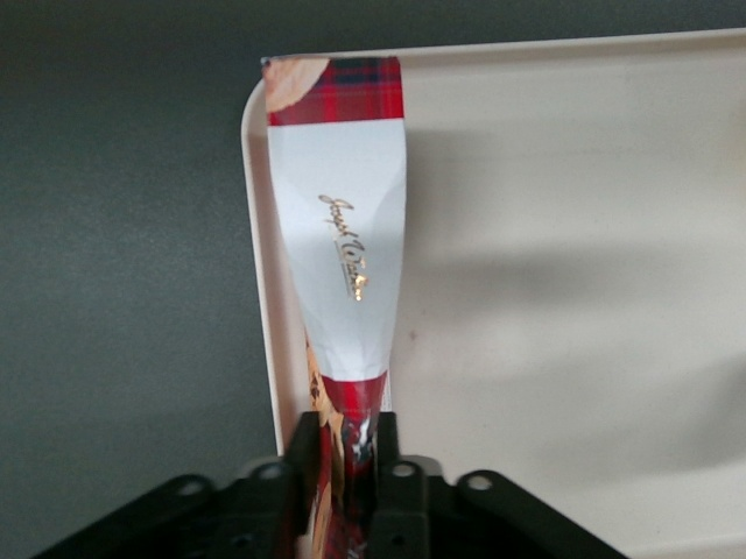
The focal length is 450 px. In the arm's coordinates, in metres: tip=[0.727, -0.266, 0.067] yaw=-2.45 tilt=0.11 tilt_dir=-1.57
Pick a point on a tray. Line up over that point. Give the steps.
Tray: at (568, 361)
Going straight down, the gripper lands at: (342, 430)
Gap right in the picture ≈ 0.114 m
Gap up in the picture ≈ 0.007 m
Picture right, in the arm's axes = (cos(yaw), sin(yaw)) = (cos(-2.45), sin(-2.45)) = (-0.770, -0.638)
Picture up, in the arm's axes = (-sin(yaw), cos(yaw)) = (0.638, -0.770)
Move = gap right · picture right + gap up · picture up = 0.114 · (-0.770, -0.638) + 0.007 · (0.638, -0.770) = (-0.083, -0.078) m
Goal = tip + move = (0.727, -0.266) + (-0.083, -0.078) = (0.644, -0.344) m
Distance to move = √((-0.083)² + (-0.078)²) = 0.114 m
Already lined up (within 0.02 m)? 0.114 ≥ 0.02, so no
